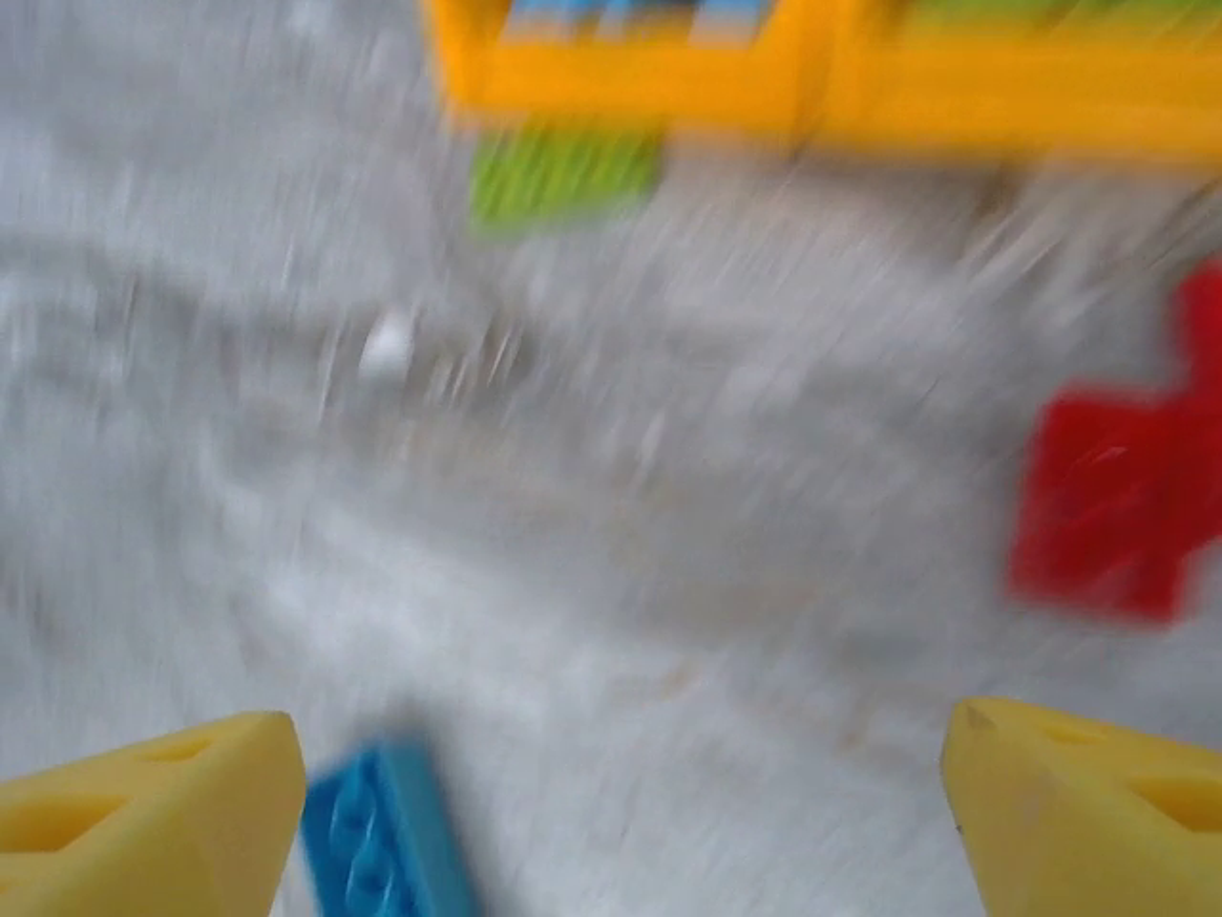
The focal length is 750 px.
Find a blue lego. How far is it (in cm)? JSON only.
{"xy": [384, 854], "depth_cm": 19.3}
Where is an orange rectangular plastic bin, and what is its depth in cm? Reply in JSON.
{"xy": [846, 75], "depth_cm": 18.8}
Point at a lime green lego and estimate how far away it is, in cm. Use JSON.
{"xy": [531, 176], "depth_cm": 25.6}
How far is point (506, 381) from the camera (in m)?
0.24
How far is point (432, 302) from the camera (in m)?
0.26
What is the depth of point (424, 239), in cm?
27.2
